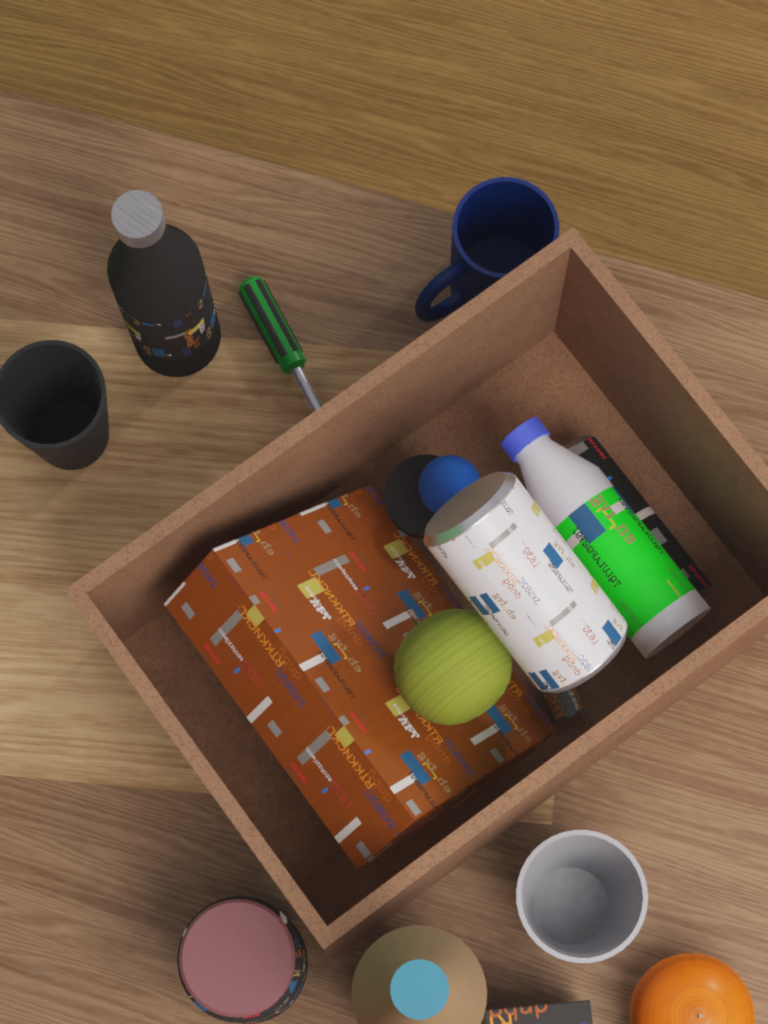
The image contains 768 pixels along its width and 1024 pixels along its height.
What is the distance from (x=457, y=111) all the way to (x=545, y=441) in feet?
4.046

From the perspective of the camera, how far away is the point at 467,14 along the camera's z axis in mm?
2603

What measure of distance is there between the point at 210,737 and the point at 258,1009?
8.29 inches

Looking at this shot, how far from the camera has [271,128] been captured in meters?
2.573

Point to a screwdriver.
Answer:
(277, 334)

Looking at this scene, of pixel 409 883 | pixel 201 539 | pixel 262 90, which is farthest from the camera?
pixel 262 90

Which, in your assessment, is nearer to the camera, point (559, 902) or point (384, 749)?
point (384, 749)

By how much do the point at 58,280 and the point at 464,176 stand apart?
1.090m

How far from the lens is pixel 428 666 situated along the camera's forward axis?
130.4 cm

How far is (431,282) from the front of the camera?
1.443 meters

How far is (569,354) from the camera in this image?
59.74 inches

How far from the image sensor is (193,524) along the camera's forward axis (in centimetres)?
133.8

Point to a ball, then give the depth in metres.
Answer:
(445, 480), 1.395 metres

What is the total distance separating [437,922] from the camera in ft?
4.706

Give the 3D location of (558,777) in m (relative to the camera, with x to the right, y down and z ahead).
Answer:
(0.104, 0.158, 1.322)

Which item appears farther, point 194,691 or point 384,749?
point 194,691

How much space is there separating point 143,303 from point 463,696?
317mm

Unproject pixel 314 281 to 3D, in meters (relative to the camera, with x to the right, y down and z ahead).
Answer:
(-0.048, -0.159, 1.536)

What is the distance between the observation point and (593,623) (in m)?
1.289
